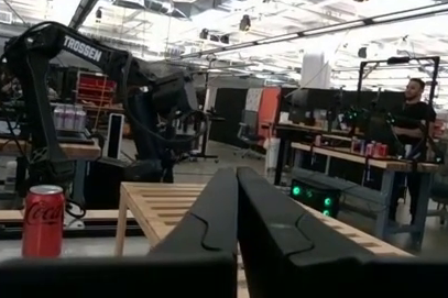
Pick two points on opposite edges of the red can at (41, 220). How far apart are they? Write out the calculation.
Physical size ≈ 6.2 cm
Endpoints: (25, 220), (63, 222)
Apparent size = √((63 − 25)² + (222 − 220)²) = 38 px
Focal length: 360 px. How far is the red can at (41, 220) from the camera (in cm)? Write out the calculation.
Depth = focal length × physical size / apparent size = 360 × 6.2 / 38 = 58.7 cm
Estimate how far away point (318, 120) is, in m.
3.82
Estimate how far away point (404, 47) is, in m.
4.71
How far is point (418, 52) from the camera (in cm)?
469.5
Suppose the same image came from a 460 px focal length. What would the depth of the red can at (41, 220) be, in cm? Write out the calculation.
Depth = focal length × physical size / apparent size = 460 × 6.2 / 38 = 75.1 cm
